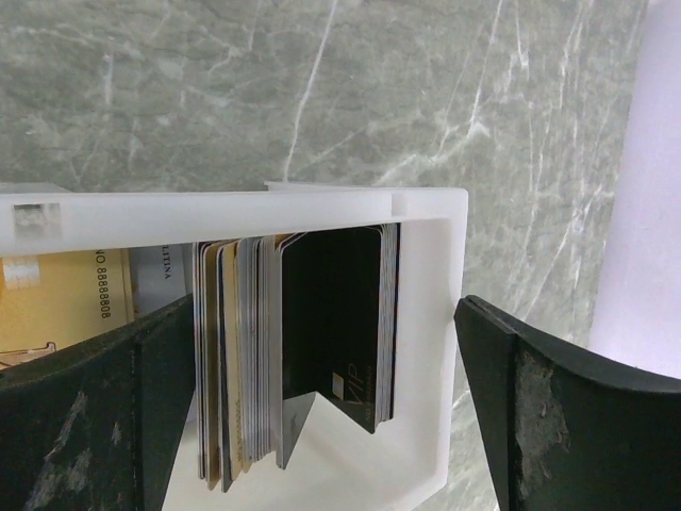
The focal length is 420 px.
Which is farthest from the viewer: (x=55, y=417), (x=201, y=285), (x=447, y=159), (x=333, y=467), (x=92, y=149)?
(x=447, y=159)

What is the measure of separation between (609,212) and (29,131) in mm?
476

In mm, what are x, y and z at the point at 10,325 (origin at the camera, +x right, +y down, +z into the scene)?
(-102, 22, 124)

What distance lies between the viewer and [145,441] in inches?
3.97

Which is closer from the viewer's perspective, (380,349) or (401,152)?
(380,349)

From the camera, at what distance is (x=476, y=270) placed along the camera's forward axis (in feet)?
0.970

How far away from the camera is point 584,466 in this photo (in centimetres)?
7.0

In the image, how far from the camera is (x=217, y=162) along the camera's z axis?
0.555 feet

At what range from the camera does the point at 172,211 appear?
0.088 m

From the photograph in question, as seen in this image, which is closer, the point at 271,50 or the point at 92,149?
the point at 92,149

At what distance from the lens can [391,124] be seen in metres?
0.224

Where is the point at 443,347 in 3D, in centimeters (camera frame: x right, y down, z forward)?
(3.3, 3.4, 14.8)

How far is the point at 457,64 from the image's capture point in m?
0.248

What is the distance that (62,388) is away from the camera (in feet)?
0.241

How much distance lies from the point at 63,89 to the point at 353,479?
17.0cm

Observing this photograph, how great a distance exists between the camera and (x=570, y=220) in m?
0.376

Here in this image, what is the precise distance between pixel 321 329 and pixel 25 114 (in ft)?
0.390

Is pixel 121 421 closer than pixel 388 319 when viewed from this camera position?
Yes

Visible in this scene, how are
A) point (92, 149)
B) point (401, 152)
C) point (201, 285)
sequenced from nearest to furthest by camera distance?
point (201, 285)
point (92, 149)
point (401, 152)

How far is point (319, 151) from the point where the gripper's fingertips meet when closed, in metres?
0.082

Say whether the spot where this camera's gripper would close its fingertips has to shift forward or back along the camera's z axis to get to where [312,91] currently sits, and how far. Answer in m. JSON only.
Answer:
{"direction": "forward", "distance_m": 0.042}

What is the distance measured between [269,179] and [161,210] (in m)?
0.102

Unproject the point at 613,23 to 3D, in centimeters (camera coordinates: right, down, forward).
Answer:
(23.5, -20.3, 36.7)

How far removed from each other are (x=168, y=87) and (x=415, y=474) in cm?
17.2

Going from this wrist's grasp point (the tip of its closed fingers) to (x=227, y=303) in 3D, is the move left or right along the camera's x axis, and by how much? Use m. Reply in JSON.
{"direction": "left", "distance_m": 0.033}

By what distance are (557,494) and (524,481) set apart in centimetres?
1.3

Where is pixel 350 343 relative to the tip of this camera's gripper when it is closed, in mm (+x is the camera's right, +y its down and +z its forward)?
(4, 16, 1)
